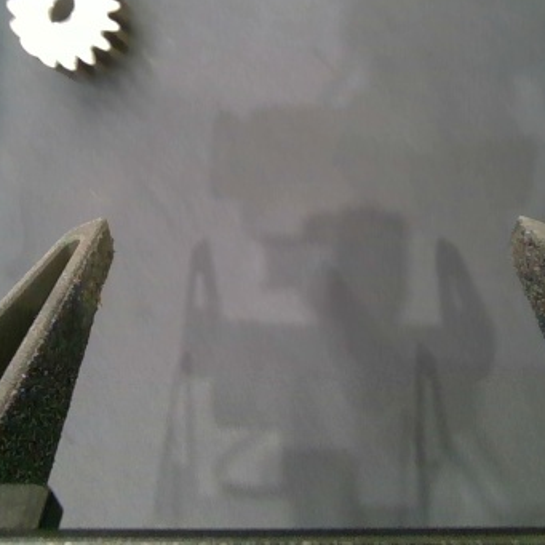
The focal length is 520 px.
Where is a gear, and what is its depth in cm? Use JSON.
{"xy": [61, 7], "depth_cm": 20.4}
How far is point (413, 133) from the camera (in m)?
0.211
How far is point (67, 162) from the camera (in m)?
0.230
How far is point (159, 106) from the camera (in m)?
0.223
